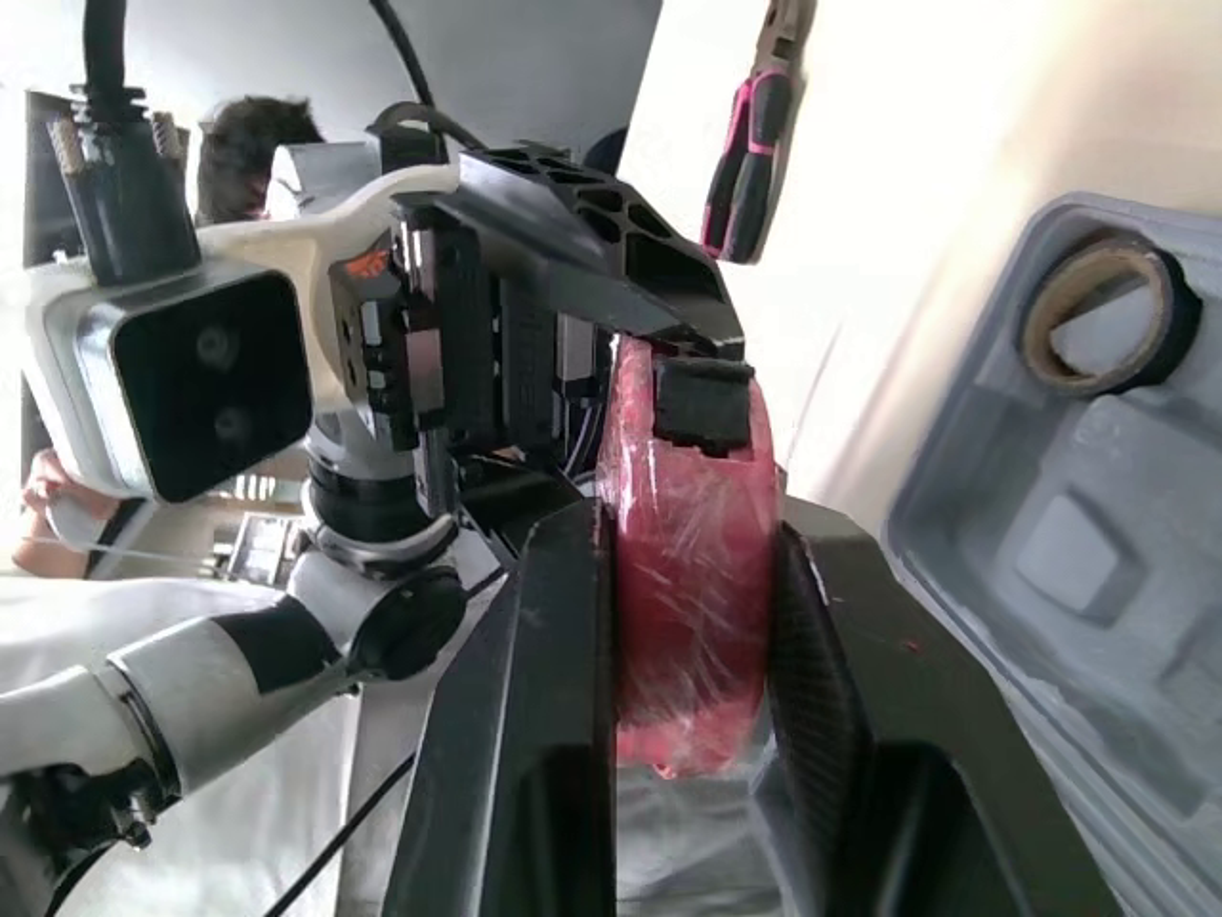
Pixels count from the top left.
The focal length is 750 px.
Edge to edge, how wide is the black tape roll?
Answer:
About 1.7 inches, judging by the image.
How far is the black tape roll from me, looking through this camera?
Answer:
That's 7.7 inches.
